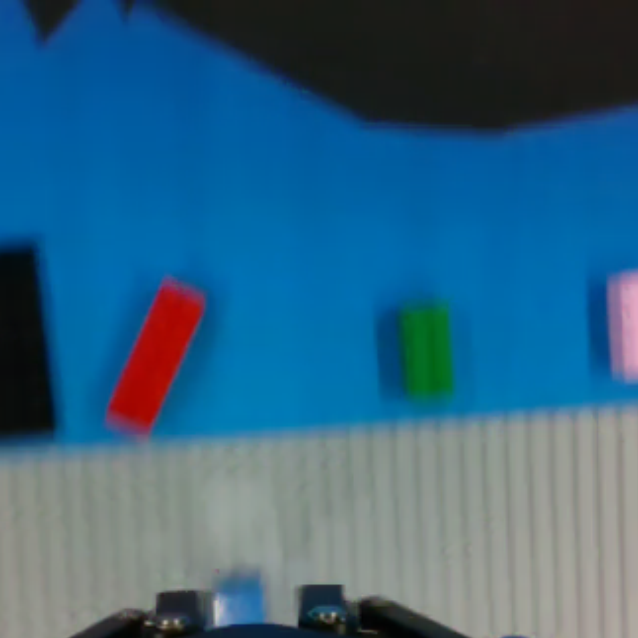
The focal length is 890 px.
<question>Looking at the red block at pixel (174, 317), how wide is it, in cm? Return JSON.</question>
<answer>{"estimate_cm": 1.7}</answer>
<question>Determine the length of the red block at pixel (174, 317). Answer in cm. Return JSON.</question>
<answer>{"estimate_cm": 5.2}</answer>
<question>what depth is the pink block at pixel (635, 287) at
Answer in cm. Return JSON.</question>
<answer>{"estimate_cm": 30.8}</answer>
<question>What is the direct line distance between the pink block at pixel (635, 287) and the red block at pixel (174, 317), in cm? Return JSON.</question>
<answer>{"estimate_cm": 15.8}</answer>
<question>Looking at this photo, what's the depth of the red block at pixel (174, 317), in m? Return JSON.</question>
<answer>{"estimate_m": 0.296}</answer>
